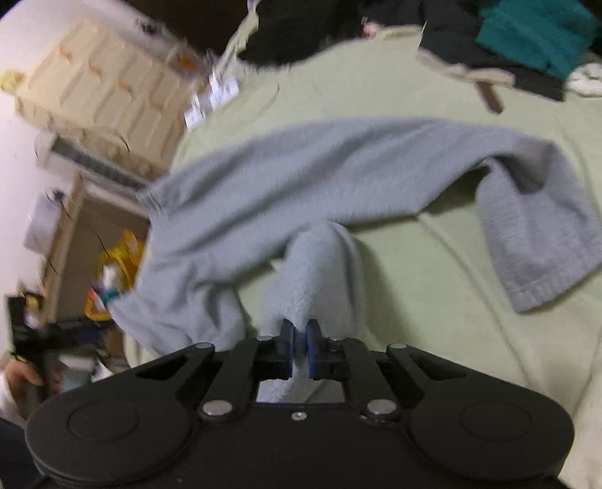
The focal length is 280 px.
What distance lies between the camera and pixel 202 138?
2.205ft

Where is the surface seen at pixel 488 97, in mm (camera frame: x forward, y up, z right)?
(284, 228, 265)

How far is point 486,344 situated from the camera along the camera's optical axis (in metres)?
0.229

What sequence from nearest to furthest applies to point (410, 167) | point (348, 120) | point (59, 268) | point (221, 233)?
1. point (410, 167)
2. point (348, 120)
3. point (221, 233)
4. point (59, 268)

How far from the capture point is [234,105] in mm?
638

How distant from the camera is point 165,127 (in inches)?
60.74

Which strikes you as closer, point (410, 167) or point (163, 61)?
point (410, 167)

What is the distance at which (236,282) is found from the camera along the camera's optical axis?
0.434m

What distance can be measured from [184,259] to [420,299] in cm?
41.9

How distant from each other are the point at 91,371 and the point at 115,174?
41.90 inches

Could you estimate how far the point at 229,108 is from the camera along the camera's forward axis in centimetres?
64.9

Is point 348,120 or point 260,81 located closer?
point 348,120

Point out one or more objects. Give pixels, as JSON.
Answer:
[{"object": "grey sweatpants", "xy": [320, 271]}]

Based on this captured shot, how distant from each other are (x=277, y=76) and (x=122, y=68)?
57.93 inches

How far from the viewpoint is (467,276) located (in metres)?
0.260

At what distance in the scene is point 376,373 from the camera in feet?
0.233

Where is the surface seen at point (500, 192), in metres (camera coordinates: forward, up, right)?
(0.205, 0.060, 0.182)

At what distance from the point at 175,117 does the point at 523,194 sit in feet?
6.446
